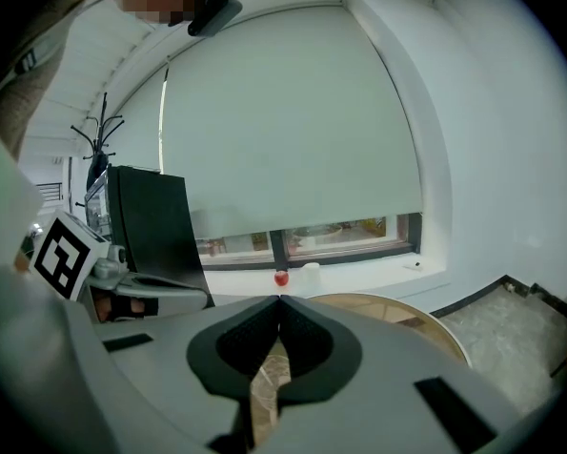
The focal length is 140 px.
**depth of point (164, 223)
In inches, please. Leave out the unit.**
21.6

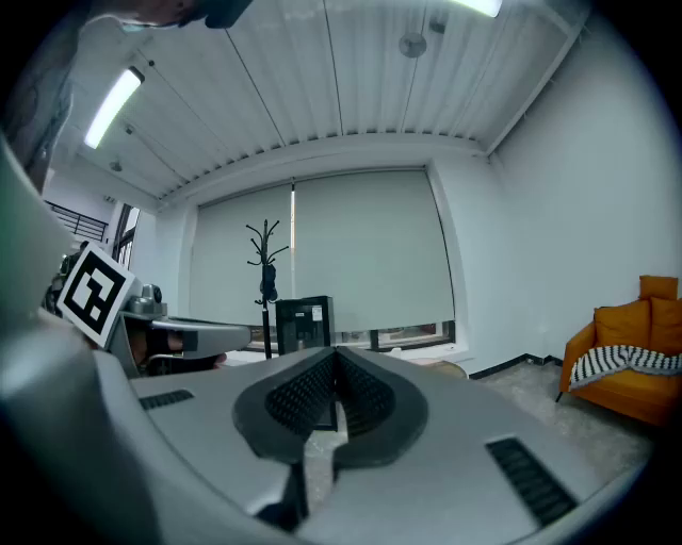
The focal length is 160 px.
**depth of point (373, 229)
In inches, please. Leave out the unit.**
70.5

